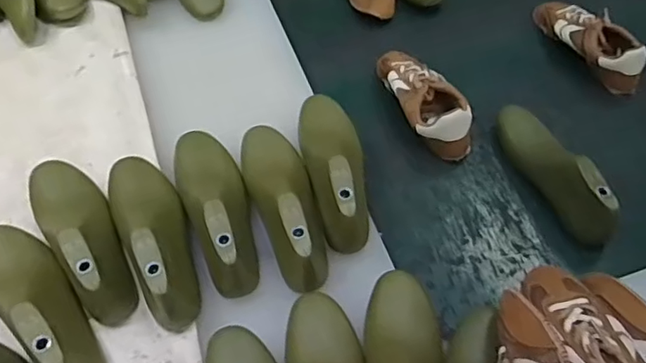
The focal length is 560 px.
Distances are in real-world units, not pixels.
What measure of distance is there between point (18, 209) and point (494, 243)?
23.42 inches

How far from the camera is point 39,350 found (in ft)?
1.686

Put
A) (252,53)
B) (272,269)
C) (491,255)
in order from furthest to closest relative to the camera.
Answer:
(252,53) → (491,255) → (272,269)

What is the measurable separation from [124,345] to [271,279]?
0.166 metres

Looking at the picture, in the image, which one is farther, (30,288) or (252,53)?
(252,53)

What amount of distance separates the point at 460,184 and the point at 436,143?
2.62 inches

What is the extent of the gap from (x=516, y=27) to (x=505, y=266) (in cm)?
47.0

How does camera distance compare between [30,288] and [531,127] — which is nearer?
[30,288]

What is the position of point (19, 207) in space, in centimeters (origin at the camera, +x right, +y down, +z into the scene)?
(-37.3, 3.1, 69.5)

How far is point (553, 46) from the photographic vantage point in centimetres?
90.7

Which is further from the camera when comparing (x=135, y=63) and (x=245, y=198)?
(x=135, y=63)

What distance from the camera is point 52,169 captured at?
2.249 ft

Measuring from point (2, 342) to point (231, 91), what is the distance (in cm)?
41.9

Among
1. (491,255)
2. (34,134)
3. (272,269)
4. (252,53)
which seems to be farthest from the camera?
(252,53)

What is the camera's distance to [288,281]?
0.609m

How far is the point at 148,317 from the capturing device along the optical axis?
1.995 feet

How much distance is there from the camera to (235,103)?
0.791 metres

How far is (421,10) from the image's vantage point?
1.021 meters

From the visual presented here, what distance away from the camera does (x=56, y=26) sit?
2.945 ft

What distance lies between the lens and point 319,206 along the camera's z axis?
65.9 centimetres

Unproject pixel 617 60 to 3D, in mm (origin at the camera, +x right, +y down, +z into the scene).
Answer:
(446, -184, 827)

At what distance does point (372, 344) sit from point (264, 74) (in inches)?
17.27

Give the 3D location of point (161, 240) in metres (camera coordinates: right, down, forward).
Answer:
(-0.167, 0.062, 0.583)
